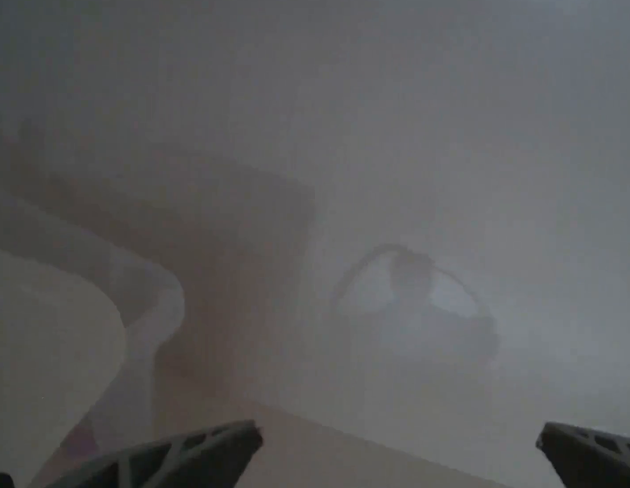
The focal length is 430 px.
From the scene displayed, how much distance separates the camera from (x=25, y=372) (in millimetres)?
182

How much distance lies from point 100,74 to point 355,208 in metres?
0.259

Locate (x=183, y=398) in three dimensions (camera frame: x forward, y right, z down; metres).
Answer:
(0.487, -0.152, 0.170)

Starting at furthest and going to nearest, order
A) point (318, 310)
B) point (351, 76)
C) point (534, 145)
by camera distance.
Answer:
1. point (318, 310)
2. point (351, 76)
3. point (534, 145)

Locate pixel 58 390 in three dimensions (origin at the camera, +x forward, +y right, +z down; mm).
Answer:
(181, -110, 59)

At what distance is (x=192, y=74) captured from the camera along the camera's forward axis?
37.3 cm

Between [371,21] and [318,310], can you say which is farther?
[318,310]

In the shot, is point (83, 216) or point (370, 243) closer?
point (370, 243)

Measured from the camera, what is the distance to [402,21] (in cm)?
30.1

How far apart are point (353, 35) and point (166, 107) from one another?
0.174m

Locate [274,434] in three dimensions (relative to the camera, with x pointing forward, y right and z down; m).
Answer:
(0.457, -0.050, 0.204)

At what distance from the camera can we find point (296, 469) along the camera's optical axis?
1.373 feet

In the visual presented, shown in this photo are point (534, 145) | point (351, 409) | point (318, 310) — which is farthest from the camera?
point (351, 409)

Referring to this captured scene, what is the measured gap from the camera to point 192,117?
388 millimetres

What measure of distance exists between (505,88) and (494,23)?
0.143 feet

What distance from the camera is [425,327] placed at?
0.383m

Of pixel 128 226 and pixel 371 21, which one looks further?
pixel 128 226

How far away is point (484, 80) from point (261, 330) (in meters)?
0.310

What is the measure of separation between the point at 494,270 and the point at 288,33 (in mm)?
242

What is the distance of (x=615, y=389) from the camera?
1.096 ft

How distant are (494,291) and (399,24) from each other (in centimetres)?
21.8

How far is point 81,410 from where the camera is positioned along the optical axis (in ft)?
0.587

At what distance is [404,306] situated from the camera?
0.382m
